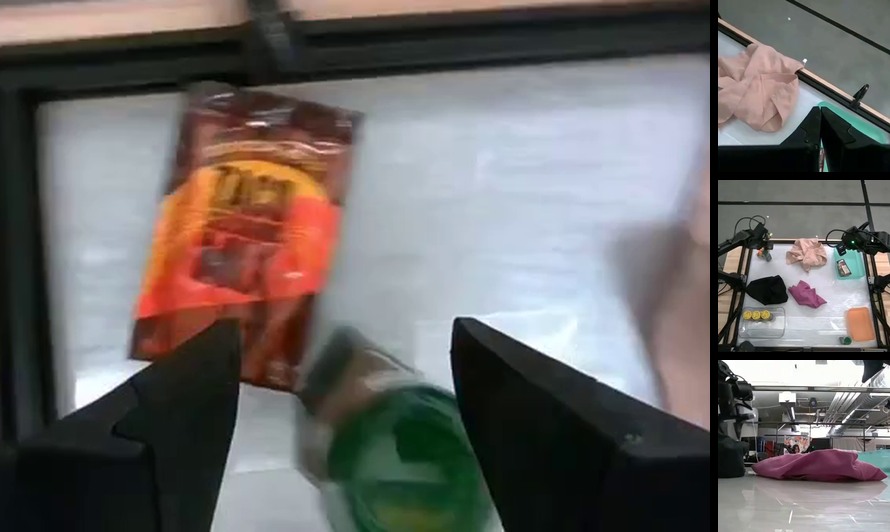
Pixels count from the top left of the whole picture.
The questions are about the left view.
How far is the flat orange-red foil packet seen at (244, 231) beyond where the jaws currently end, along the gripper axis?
The flat orange-red foil packet seen at (244, 231): 107mm.
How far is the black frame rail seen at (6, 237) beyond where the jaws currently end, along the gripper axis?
The black frame rail seen at (6, 237): 106mm.
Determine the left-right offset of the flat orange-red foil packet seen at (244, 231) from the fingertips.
Roughly 36mm left.
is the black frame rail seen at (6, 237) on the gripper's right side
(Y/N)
N
